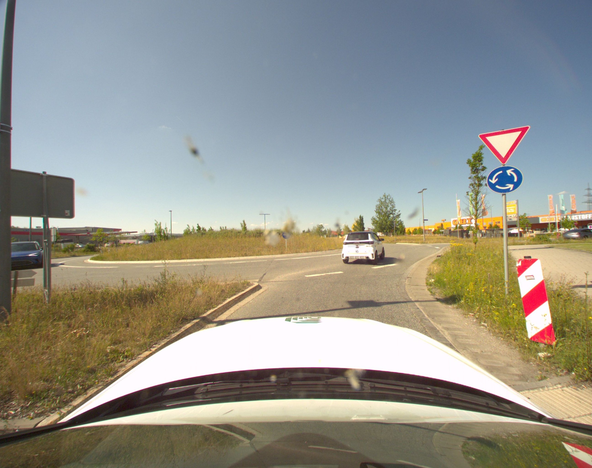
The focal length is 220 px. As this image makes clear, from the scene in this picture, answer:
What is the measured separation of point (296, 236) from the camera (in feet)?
74.3

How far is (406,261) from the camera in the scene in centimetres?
1019

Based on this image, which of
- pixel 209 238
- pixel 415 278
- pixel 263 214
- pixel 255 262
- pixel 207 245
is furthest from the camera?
pixel 263 214

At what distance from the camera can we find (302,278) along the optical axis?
7352mm

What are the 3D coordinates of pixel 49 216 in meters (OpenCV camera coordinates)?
(-5.23, -0.32, 4.63)

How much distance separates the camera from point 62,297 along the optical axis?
14.4 feet

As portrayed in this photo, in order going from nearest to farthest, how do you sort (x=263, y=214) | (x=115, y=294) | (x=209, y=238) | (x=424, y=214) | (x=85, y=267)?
(x=115, y=294), (x=85, y=267), (x=209, y=238), (x=424, y=214), (x=263, y=214)

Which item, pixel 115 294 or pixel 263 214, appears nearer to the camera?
pixel 115 294

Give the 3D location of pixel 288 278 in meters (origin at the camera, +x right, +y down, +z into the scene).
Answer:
(-0.39, 1.50, 7.36)

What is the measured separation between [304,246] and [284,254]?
3.94m

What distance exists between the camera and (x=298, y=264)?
10.3 metres

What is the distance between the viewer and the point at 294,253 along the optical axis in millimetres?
15366

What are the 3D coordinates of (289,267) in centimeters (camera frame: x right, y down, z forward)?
(-46, 147, 960)

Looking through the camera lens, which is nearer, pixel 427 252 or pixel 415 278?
pixel 415 278

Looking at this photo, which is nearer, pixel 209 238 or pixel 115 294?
pixel 115 294

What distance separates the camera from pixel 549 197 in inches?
1990

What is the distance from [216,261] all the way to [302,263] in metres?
5.24

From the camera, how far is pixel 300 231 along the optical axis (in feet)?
84.6

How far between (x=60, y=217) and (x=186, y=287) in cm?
326

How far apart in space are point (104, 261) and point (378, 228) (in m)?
49.5

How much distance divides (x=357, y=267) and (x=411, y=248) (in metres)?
11.4

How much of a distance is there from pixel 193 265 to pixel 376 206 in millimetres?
50169

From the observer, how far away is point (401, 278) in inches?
267
